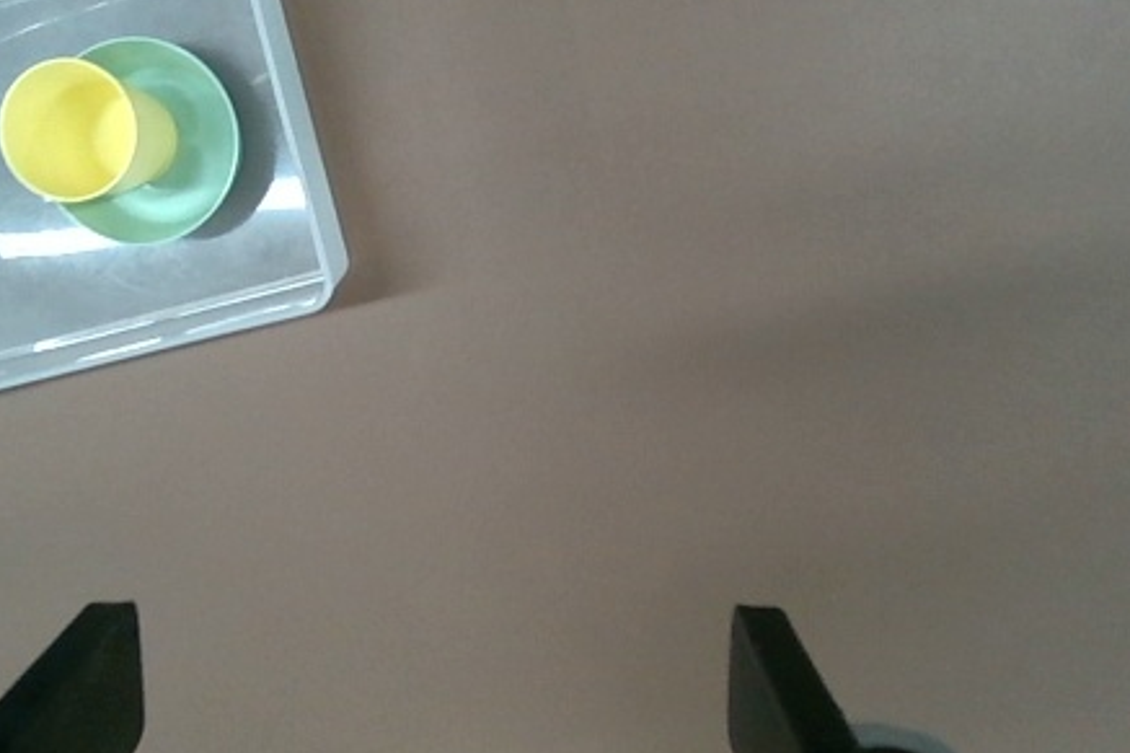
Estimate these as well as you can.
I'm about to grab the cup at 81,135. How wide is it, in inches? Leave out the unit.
3.4
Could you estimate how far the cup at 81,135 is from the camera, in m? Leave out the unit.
0.581
